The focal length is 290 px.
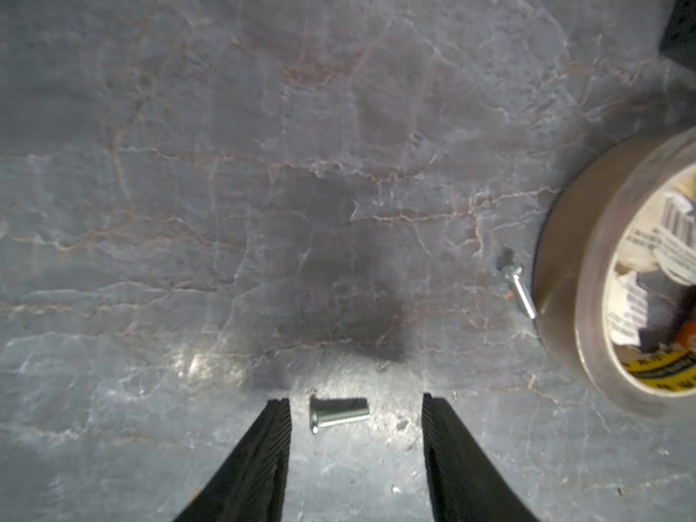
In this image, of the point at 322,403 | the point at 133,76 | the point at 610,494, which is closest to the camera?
the point at 133,76

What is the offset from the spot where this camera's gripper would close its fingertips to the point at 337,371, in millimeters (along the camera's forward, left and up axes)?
(12, 5, 10)

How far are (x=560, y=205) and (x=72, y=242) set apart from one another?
0.531 feet

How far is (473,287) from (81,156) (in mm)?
133

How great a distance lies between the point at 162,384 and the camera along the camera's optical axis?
10.1 cm

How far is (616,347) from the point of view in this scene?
0.387ft

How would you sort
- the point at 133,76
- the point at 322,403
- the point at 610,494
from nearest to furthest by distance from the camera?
the point at 133,76 → the point at 322,403 → the point at 610,494

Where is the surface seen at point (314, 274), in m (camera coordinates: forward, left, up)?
(0.100, 0.011, -0.004)

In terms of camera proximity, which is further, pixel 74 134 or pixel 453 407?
pixel 453 407

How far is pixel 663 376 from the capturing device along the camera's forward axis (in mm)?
114

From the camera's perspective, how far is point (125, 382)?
99 mm

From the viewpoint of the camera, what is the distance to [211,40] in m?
0.083

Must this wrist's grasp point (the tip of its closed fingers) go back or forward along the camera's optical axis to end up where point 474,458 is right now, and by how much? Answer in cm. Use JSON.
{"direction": "back", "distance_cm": 2.9}

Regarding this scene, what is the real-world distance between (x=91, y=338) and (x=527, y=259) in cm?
15.3

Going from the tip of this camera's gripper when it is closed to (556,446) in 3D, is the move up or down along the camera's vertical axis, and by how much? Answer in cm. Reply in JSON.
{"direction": "down", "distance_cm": 2.8}

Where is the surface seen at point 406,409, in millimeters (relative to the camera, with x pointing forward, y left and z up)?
(115, -23, -54)

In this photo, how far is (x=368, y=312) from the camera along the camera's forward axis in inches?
4.15

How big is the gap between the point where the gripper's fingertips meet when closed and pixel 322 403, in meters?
0.017

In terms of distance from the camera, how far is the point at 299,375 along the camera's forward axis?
0.349 ft

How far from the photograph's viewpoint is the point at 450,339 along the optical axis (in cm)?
11.2

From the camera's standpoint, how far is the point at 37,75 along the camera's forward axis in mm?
80

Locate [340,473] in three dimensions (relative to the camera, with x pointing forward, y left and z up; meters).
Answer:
(0.116, 0.003, -0.078)

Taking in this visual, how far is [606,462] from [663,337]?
0.059 metres

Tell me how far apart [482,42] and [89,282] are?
0.474 ft

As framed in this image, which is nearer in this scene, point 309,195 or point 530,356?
point 309,195

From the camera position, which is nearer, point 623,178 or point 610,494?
point 623,178

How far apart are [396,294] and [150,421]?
0.312ft
